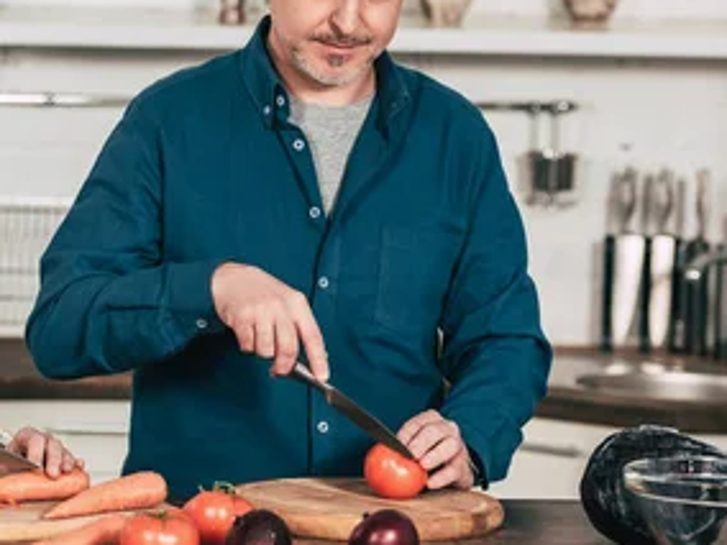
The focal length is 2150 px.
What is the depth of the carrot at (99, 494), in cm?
242.0
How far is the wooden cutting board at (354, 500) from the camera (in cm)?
247.9
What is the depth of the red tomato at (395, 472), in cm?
250.0
